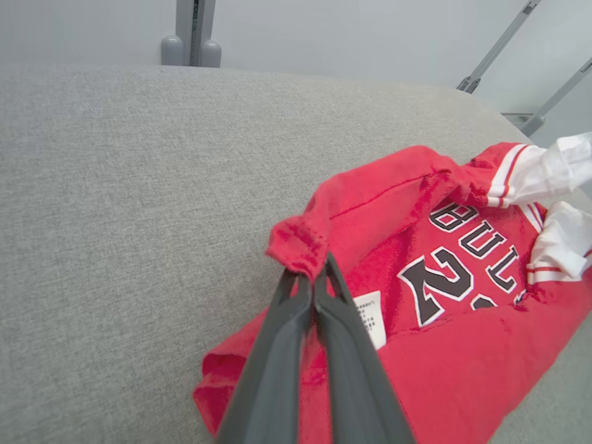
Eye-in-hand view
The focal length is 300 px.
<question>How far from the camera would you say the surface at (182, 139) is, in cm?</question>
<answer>23.3 cm</answer>
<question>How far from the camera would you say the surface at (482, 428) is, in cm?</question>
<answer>15.6 cm</answer>
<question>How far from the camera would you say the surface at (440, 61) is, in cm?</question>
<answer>94.7 cm</answer>
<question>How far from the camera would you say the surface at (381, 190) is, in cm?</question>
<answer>19.9 cm</answer>
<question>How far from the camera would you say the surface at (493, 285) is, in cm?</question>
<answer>23.7 cm</answer>
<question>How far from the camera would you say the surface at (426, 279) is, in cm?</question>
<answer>21.8 cm</answer>
